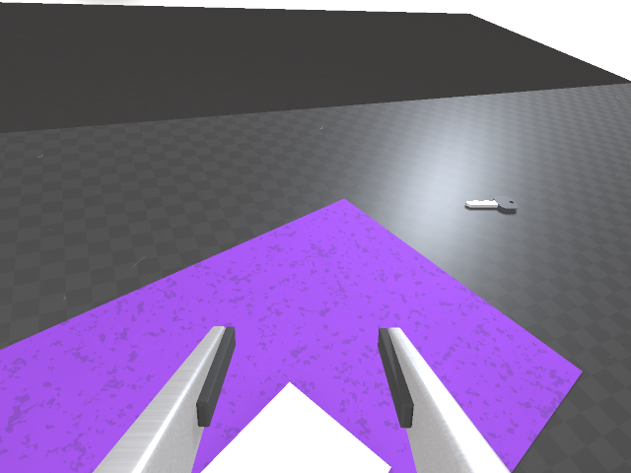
How far is the key at [496, 202] from me, looking through this camera? Roughly is fine.
15 in
Distance of pixel [610, 134] from the lens? Roughly is fine.
22 in
what is distance of pixel [123, 119] to the camera
Roughly is fine.
86 in
